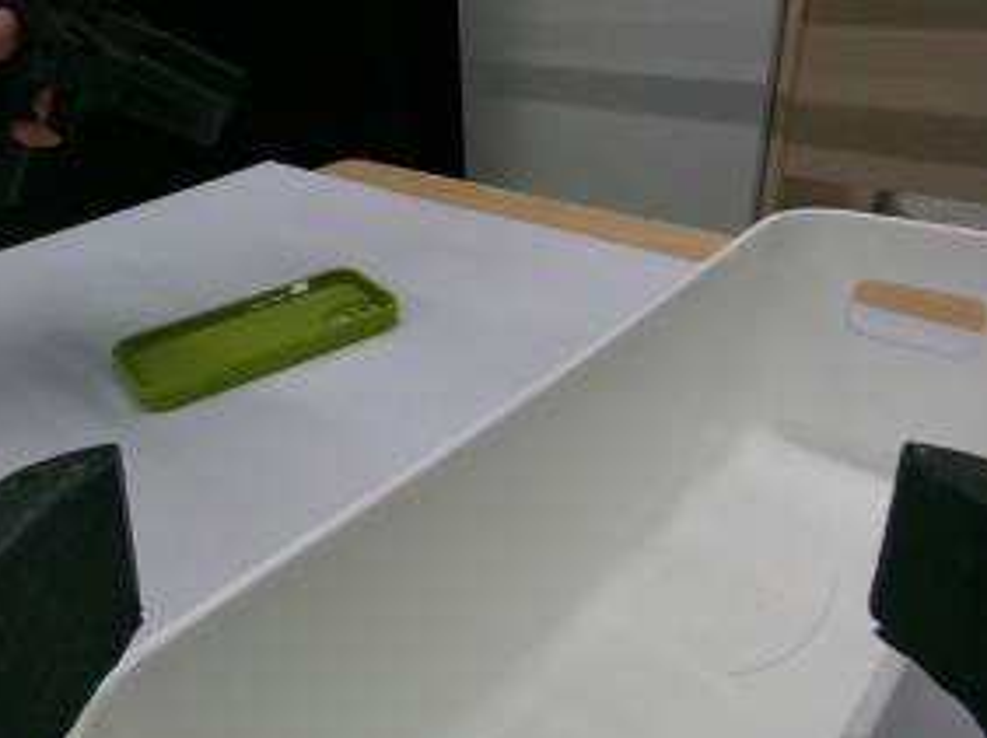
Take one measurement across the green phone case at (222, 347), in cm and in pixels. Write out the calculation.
Real size ≈ 15.5 cm
Edge pixels: (122, 381), (388, 292)
Size in pixels = √((388 - 122)² + (381 - 292)²) = 280 px
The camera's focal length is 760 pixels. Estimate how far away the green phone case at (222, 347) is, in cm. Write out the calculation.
Distance from the camera = focal length × real size / size in pixels = 760 × 15.5 / 280 = 42.1 cm
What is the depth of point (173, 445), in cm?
35.4
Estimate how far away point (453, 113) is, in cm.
153.6
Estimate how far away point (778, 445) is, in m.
0.302
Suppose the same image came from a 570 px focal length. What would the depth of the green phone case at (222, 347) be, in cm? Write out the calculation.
Distance from the camera = focal length × real size / size in pixels = 570 × 15.5 / 280 = 31.6 cm
